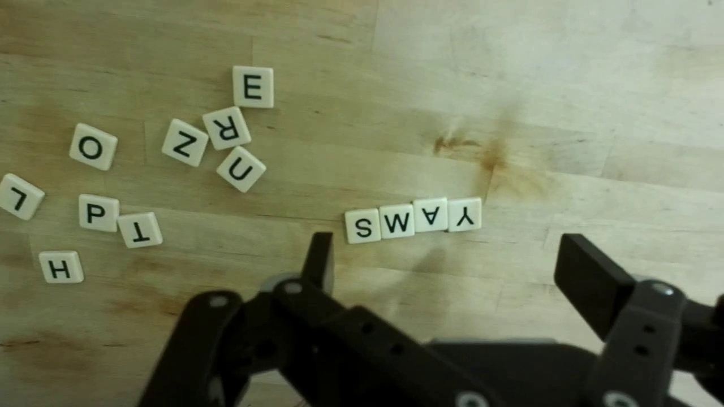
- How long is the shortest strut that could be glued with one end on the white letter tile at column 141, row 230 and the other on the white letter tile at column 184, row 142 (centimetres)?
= 3.5
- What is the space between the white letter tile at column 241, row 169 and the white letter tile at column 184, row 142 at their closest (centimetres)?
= 0.9
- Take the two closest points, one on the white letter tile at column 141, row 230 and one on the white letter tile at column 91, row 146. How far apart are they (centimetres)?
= 2.5
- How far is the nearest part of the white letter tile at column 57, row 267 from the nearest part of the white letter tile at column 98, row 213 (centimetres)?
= 1.8
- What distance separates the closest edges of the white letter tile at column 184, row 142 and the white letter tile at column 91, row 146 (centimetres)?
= 2.2
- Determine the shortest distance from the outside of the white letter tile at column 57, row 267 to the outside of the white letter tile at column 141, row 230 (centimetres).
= 2.9
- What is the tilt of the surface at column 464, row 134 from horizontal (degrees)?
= 0
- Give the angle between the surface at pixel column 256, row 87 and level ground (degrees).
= 0
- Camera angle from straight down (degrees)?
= 22
